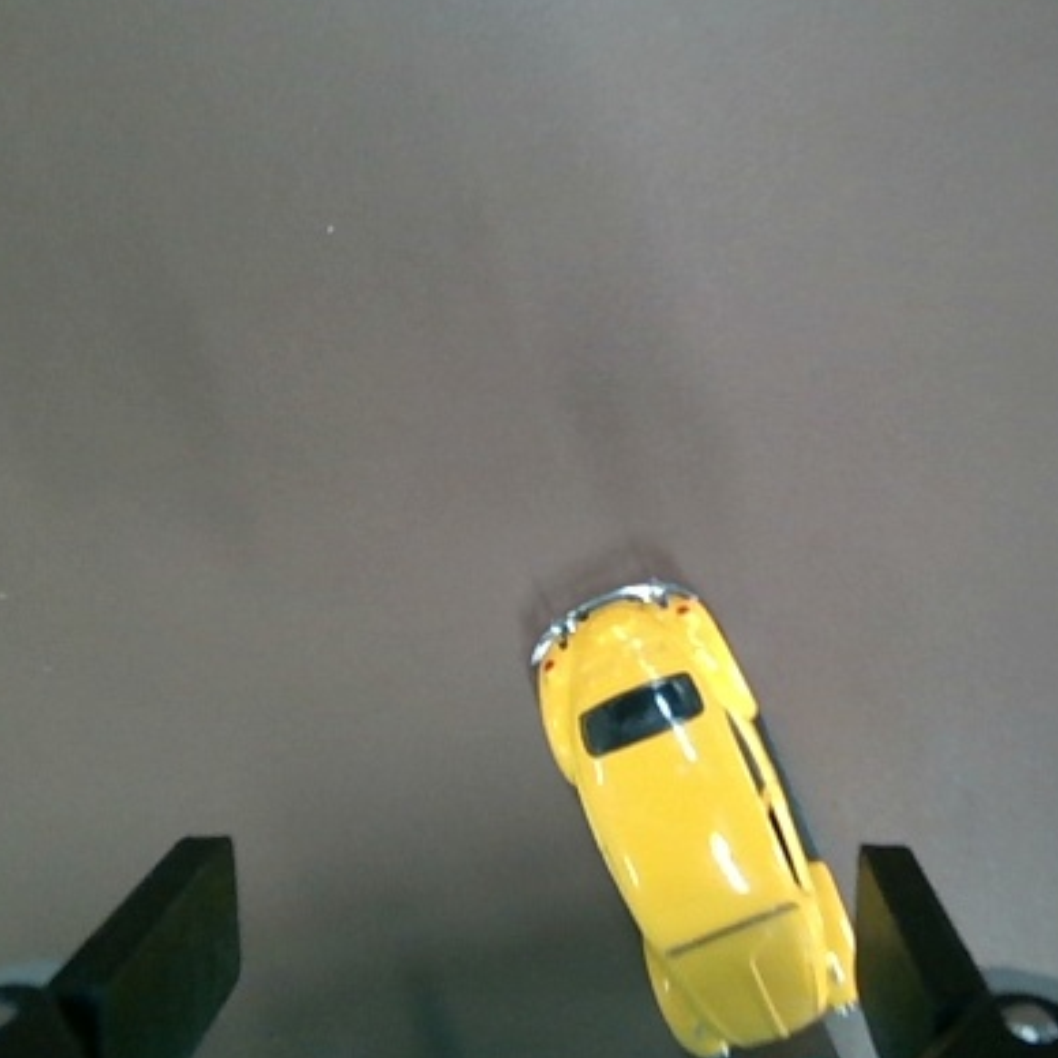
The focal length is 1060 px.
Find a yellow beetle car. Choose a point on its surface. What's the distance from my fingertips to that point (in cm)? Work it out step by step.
Where the fingertips would meet: pixel (555, 868), depth ≈ 16.4 cm
Yellow beetle car: pixel (658, 740), depth ≈ 22.7 cm
Ahead = object depth − fingertip depth = 22.7 − 16.4 = 6.3 cm
Right of the fingertips ≈ 1.8 cm
Down from the fingertips ≈ -0.5 cm
Total distance = √(ahead² + right² + down²) = √(6.3² + 1.8² + (-0.5)²) = 6.6 cm
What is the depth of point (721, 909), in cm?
22.5
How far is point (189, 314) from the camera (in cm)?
25.0
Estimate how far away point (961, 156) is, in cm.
24.6
